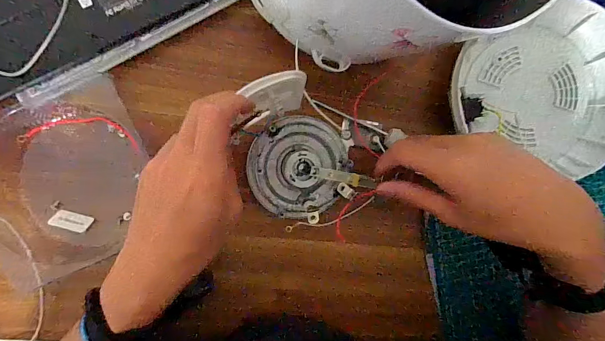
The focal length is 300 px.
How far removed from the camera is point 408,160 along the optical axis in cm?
25.6

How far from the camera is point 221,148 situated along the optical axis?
0.215m

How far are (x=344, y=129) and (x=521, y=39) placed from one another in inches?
9.02

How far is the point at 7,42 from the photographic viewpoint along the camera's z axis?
289 millimetres

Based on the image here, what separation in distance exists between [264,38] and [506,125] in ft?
0.976

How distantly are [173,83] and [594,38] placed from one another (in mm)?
477

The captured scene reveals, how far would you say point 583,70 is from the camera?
0.369 metres

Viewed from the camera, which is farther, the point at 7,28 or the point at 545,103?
the point at 545,103

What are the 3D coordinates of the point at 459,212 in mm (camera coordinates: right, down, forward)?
(124, 33, 240)

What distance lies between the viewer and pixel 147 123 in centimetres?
32.1

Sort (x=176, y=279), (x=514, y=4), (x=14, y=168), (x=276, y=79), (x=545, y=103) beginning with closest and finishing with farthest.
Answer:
(x=514, y=4)
(x=176, y=279)
(x=276, y=79)
(x=14, y=168)
(x=545, y=103)

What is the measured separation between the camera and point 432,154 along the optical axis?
0.808 feet

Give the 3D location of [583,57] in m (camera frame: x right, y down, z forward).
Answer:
(0.335, -0.135, 0.363)

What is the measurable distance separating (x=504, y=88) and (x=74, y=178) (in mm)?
499

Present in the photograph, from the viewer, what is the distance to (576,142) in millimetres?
363

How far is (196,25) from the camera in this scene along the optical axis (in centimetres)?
32.3

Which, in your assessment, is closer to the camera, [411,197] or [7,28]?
[411,197]

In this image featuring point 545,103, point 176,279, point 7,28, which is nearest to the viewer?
point 176,279

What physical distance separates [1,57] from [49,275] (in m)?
0.221

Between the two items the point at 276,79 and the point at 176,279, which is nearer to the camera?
the point at 176,279

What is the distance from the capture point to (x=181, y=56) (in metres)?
0.326

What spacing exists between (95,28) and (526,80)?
0.476 meters

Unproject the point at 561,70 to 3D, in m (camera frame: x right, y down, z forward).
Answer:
(0.306, -0.118, 0.360)
